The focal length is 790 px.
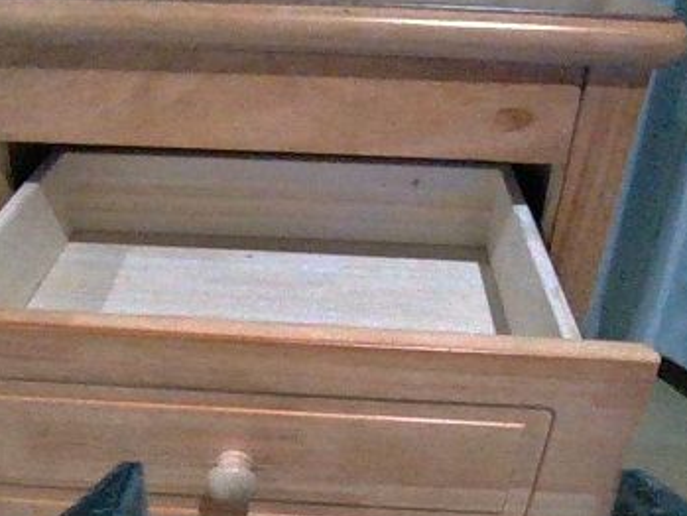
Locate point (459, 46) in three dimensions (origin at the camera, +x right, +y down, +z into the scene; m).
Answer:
(0.064, -0.116, 0.451)

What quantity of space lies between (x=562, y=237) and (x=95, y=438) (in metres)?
0.32

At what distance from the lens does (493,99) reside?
48.2 cm

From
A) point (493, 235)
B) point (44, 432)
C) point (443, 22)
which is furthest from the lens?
point (493, 235)

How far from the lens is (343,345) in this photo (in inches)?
13.10

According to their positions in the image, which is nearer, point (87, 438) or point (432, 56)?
point (87, 438)

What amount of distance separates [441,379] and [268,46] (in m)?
0.22

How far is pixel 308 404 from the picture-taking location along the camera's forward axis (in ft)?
1.14

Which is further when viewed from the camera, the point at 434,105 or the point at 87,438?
the point at 434,105

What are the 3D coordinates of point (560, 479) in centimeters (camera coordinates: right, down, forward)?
(10.2, 10.5, 36.8)

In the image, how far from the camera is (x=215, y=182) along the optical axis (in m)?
0.55

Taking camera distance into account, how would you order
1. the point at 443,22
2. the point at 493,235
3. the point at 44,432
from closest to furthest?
the point at 44,432
the point at 443,22
the point at 493,235

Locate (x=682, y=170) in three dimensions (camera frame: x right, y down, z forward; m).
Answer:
(0.344, -0.088, 0.827)

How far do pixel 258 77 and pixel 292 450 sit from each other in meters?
0.23

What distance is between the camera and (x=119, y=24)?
44.8cm

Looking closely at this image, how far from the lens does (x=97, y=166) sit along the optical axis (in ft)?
1.78

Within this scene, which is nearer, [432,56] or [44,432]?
[44,432]

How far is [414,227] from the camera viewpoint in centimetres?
56.6

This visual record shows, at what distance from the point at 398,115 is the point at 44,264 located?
0.833 feet

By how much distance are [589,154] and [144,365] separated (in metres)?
0.30

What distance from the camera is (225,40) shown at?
45.2cm

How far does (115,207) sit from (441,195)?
0.23 metres

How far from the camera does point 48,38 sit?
0.45m
